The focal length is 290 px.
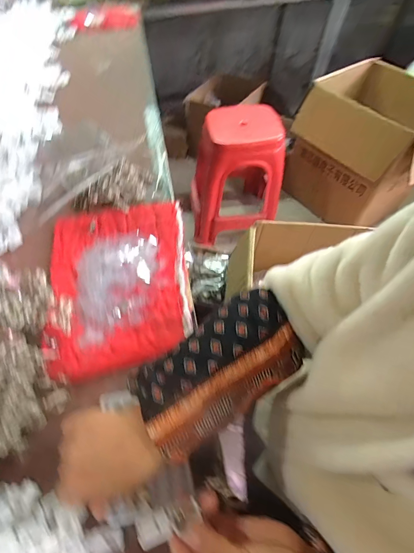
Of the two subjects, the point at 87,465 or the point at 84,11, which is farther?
the point at 84,11

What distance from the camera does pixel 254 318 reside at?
309 millimetres

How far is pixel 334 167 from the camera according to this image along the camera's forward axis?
1.43m

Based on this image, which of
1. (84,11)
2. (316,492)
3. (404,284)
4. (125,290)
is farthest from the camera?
(84,11)

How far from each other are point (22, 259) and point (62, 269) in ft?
0.35

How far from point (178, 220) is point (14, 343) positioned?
0.33m

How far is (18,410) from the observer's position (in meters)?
0.29

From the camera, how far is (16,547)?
0.23 m

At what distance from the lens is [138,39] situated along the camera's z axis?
1.02 meters

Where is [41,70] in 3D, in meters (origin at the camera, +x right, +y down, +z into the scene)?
(-0.499, -0.601, 0.865)

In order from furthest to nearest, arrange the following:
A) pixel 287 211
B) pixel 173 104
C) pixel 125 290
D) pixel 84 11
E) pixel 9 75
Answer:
pixel 173 104, pixel 287 211, pixel 84 11, pixel 9 75, pixel 125 290

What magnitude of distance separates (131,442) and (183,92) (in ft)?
8.51

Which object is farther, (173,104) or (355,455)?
(173,104)

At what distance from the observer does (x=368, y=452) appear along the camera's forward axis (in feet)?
0.68

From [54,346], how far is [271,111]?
127.5 centimetres

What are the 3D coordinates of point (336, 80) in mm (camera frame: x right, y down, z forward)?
(518, -809, 1417)

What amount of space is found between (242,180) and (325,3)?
3.015ft

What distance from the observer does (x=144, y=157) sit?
2.111 feet

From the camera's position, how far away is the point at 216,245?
4.764 ft

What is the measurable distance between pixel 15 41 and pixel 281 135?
0.94 m

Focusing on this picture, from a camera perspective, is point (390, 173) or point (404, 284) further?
point (390, 173)

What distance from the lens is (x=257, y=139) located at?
117.7cm

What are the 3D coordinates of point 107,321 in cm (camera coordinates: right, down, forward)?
(-15.0, 6.8, 40.6)
